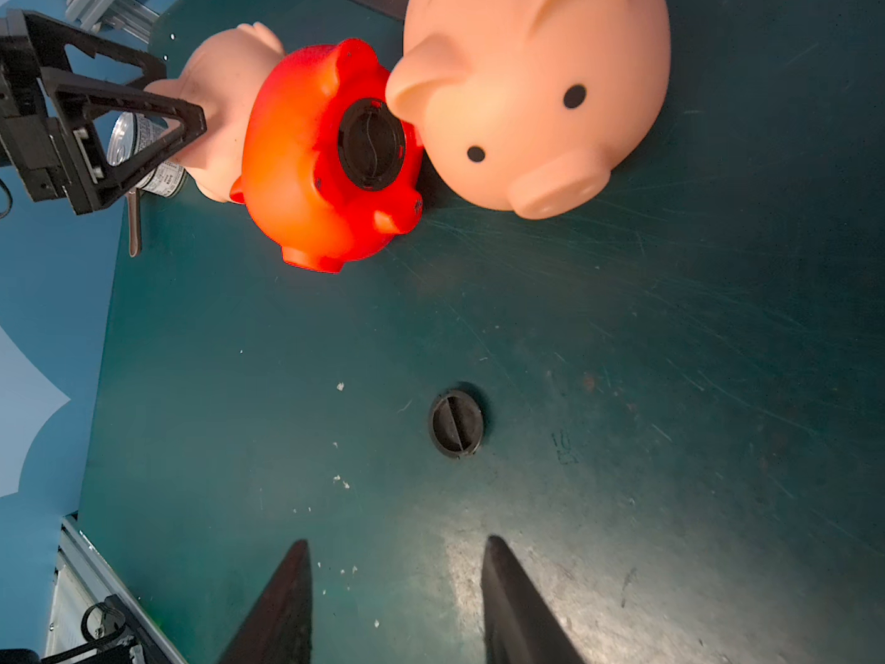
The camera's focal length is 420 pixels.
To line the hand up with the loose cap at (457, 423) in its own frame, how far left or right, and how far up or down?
4.0 cm to the right / 6.3 cm down
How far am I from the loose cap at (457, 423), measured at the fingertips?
15.2 cm
